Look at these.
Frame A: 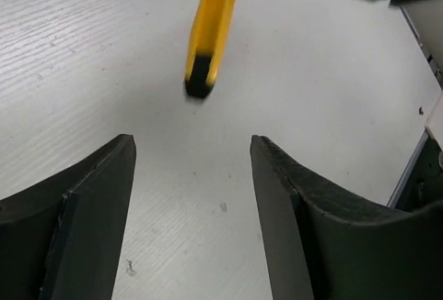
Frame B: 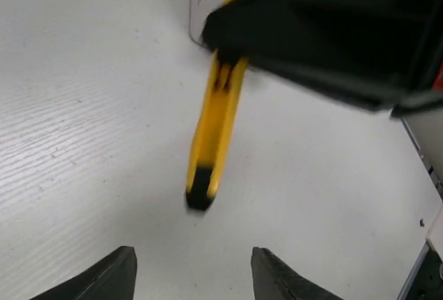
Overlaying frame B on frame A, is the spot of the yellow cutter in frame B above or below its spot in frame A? Below
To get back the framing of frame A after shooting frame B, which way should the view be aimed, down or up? Down
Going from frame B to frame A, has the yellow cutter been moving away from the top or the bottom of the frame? The bottom
